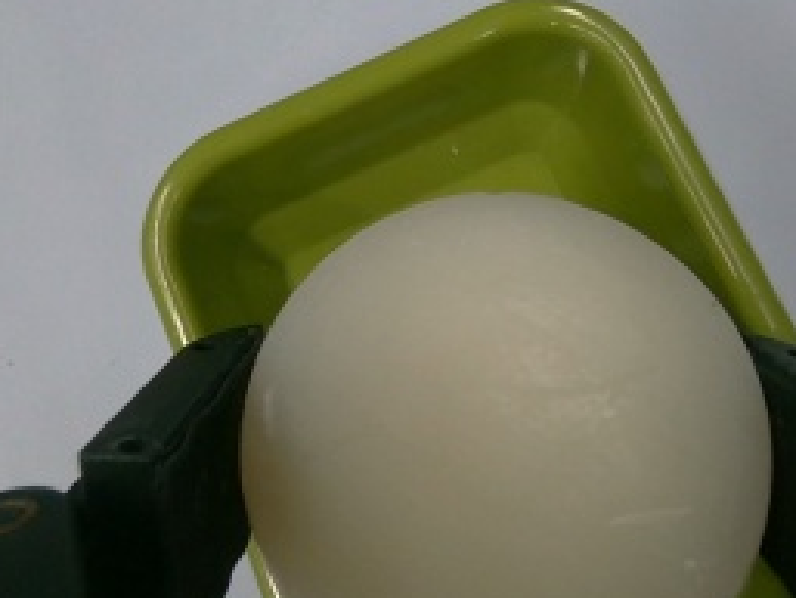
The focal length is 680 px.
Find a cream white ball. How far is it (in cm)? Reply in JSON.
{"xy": [509, 435], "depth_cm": 7.0}
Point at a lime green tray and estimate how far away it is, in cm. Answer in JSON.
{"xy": [518, 103], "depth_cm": 12.9}
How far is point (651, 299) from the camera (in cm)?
7.5
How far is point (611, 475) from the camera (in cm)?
7.0
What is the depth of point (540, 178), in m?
0.137
